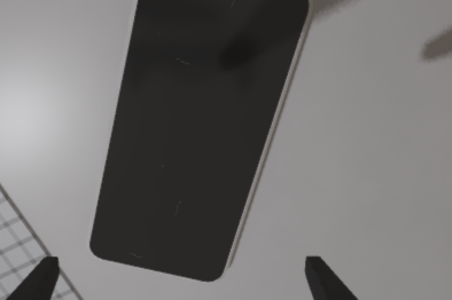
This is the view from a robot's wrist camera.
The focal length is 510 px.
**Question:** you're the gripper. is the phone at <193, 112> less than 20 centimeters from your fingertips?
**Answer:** yes

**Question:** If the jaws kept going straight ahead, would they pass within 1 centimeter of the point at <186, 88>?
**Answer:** no

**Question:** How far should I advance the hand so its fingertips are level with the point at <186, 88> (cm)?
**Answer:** 10.2 centimeters

